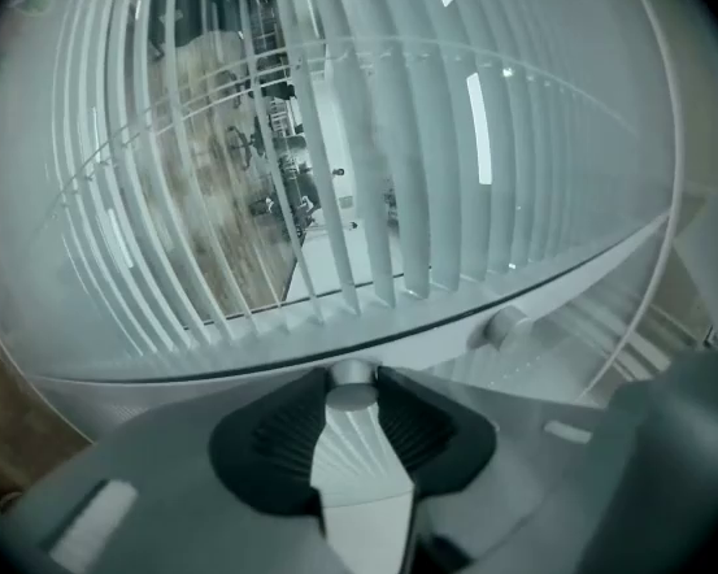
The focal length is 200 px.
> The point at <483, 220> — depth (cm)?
10.6 centimetres.
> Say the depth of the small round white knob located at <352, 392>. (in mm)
102 millimetres.
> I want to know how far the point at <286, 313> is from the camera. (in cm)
13.1 centimetres.
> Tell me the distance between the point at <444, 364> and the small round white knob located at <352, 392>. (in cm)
10.1 centimetres.
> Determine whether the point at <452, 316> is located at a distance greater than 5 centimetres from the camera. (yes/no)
Yes.
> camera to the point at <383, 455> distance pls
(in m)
0.265 metres.
